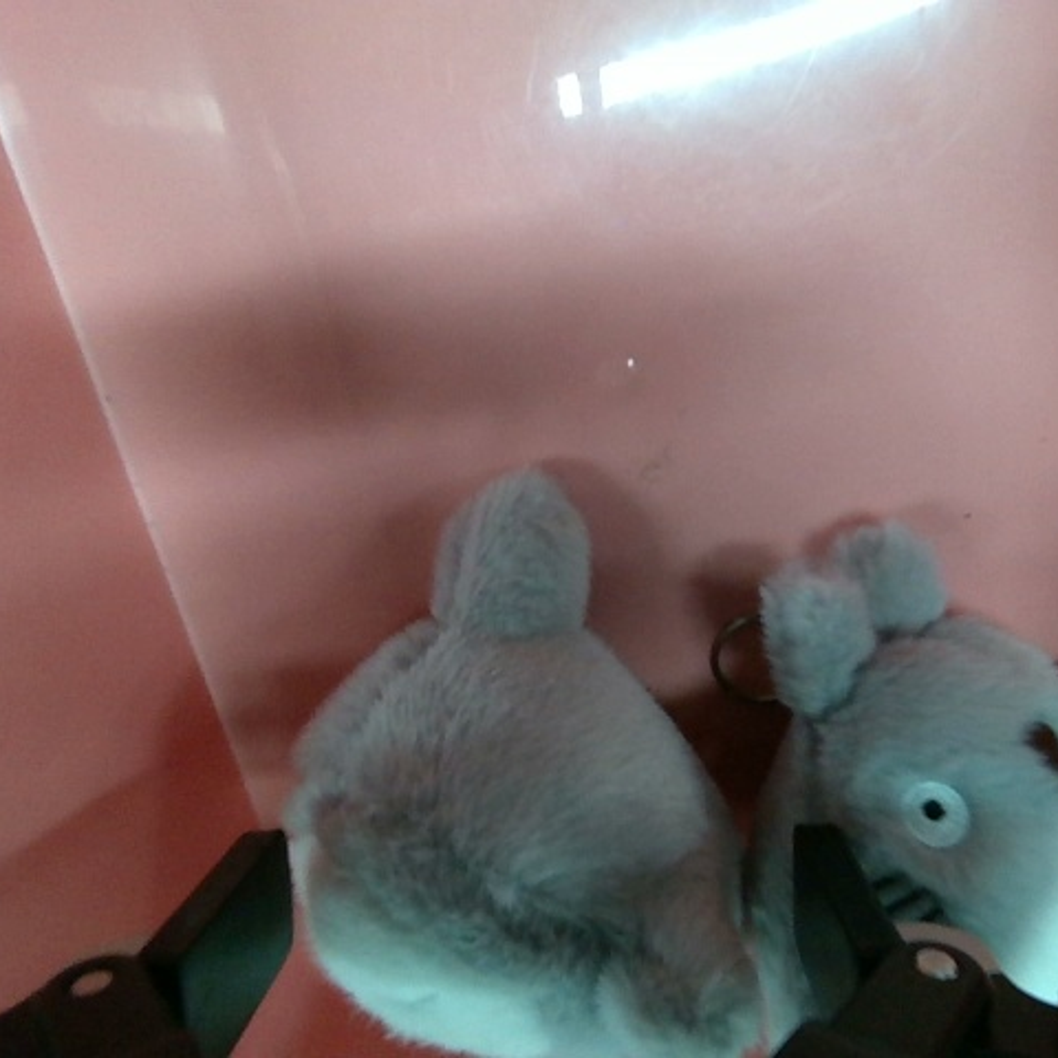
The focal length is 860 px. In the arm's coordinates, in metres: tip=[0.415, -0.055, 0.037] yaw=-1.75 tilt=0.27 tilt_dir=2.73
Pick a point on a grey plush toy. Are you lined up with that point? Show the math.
Grey plush toy: pixel (519, 818)
Spot straight below the gripper: (541, 842)
Error right in the picture ≈ 0.000 m
Error up in the picture ≈ 0.024 m
Picture right, in the arm's axes = (cos(yaw), sin(yaw)) = (cos(-1.75), sin(-1.75)) = (-0.178, -0.984)
Picture up, in the arm's axes = (-sin(yaw), cos(yaw)) = (0.984, -0.178)
Move = error right × picture right + error up × picture up = 0.000 × (-0.178, -0.984) + 0.024 × (0.984, -0.178) = (0.024, -0.004) m
Target = tip + move = (0.415, -0.055) + (0.024, -0.004) = (0.439, -0.059) m
Length of the move = √(0.024² + (-0.004)²) = 0.024 m
Lined up (within 0.02 m)? 0.024 ≥ 0.02, so no
